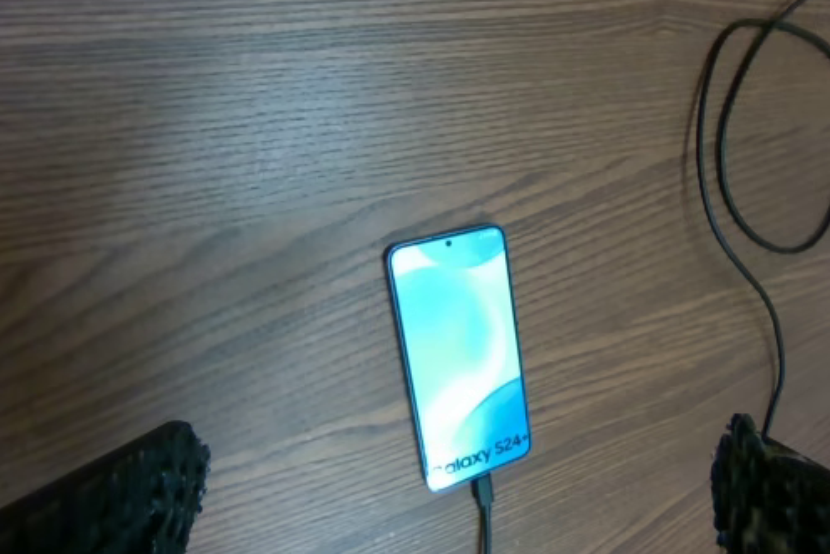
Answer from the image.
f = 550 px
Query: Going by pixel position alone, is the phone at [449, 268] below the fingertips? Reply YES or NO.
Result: NO.
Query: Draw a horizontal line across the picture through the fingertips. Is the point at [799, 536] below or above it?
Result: Below.
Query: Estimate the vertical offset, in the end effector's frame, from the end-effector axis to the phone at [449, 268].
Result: Down by 2.8 inches.
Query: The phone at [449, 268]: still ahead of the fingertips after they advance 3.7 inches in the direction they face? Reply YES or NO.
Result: YES.
